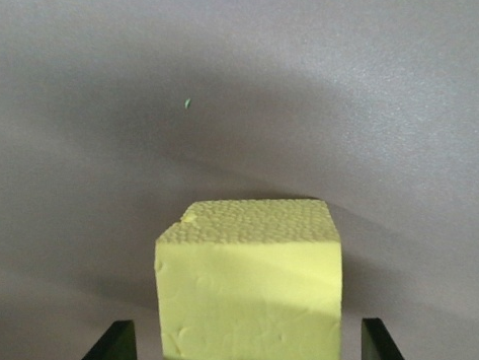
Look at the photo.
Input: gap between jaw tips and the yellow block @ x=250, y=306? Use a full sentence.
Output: The gap from the gripper tips to the yellow block @ x=250, y=306 is around 48 mm.
